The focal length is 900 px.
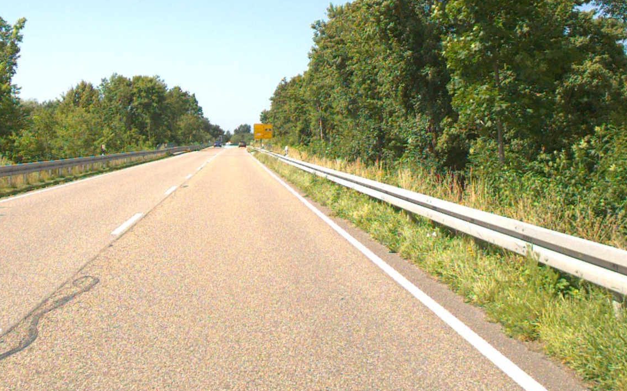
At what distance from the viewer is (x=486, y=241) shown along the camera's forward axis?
1086 cm

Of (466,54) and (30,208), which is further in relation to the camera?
(466,54)

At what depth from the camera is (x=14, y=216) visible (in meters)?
17.7

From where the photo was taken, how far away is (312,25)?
67.9 m

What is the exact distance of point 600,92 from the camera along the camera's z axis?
30364 millimetres

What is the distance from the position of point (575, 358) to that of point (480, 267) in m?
2.85

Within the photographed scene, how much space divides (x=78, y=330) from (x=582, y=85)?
79.1ft

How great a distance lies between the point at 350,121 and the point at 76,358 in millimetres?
40898

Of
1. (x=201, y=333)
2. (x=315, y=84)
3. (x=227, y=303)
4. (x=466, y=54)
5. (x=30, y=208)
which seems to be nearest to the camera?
(x=201, y=333)

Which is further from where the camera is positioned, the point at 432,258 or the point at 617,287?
the point at 432,258

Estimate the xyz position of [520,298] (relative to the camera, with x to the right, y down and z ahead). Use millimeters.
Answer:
(1754, 829, 7836)

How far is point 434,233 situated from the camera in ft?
41.5

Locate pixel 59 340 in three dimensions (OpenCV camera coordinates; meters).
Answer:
(-1.99, 1.08, 6.97)

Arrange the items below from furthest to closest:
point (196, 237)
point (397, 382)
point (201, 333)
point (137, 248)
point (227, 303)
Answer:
point (196, 237)
point (137, 248)
point (227, 303)
point (201, 333)
point (397, 382)

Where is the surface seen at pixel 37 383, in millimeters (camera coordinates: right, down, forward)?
(-1754, 1142, 5666)

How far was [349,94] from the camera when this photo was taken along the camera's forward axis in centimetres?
4446

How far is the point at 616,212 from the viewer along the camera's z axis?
1484cm

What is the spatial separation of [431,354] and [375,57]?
26887 millimetres

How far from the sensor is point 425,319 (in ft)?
26.4

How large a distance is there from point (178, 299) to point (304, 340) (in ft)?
7.00

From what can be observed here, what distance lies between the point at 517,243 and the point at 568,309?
102 inches

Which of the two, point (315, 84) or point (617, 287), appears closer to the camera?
point (617, 287)

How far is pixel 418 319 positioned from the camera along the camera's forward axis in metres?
8.02
